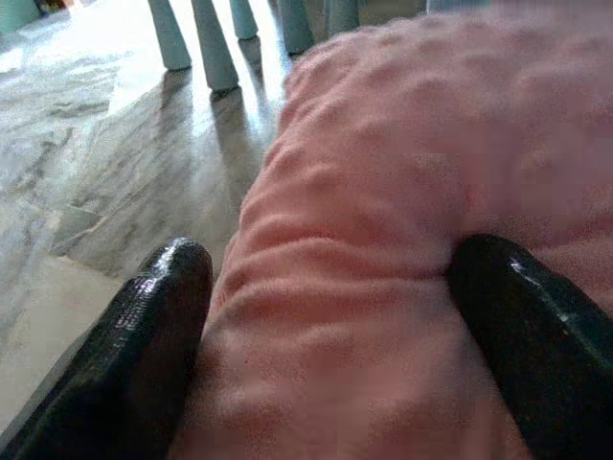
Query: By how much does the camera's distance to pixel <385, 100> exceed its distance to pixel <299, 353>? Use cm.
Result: 3.8 centimeters
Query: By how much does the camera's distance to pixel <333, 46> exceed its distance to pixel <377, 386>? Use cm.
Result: 8.9 centimeters
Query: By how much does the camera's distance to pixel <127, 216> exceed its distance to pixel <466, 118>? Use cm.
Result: 56.6 centimeters
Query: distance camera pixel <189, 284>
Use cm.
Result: 8.4 centimeters
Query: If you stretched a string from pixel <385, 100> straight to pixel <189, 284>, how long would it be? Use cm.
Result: 7.7 centimeters
